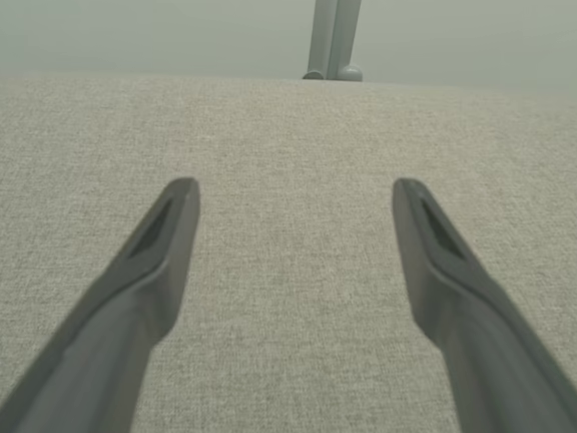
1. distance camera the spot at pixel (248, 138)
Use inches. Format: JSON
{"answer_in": 12}
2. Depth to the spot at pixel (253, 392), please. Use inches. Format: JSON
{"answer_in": 7}
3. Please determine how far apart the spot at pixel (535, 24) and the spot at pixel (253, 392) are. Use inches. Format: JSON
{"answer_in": 31}
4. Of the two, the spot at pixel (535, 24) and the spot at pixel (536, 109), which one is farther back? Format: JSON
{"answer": "spot at pixel (535, 24)"}
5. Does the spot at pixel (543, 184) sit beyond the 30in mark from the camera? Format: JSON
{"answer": false}
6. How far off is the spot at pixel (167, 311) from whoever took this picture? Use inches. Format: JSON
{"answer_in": 3}
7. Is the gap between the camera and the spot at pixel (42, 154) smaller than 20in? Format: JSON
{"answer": true}
